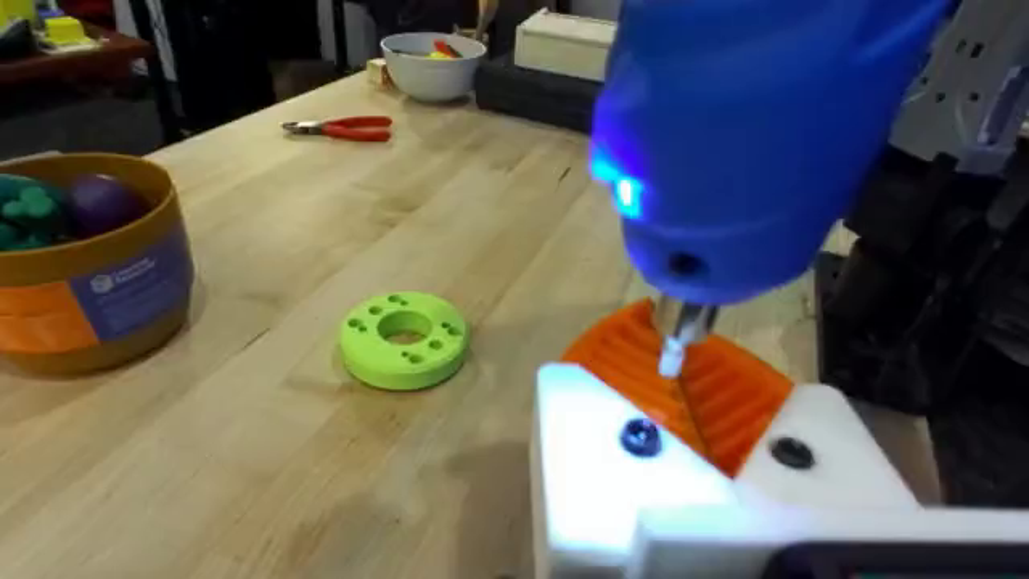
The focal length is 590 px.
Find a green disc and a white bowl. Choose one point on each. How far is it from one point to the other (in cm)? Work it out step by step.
Green disc: at (405, 328), depth ≈ 42.7 cm
White bowl: at (434, 81), depth ≈ 81.9 cm
Gap across the image ≈ 32.5 cm
Depth gap = 81.9 - 42.7 = 39.2 cm
Total distance = sqrt(gap across the image^2 + depth gap^2) = sqrt(32.5^2 + 39.2^2) = 50.9 cm
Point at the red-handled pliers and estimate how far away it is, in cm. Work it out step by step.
Location: (356, 127)
Edges: (285, 128), (386, 128)
Size in the image = 386 - 285 = 101 px
True size ≈ 12.4 cm
Depth = focal length * true size / size in the image = 590 * 12.4 / 101 = 72.4 cm
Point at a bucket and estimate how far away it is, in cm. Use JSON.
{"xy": [94, 291], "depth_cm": 34.2}
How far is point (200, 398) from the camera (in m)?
0.369
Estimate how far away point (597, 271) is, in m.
0.527
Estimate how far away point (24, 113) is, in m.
2.867
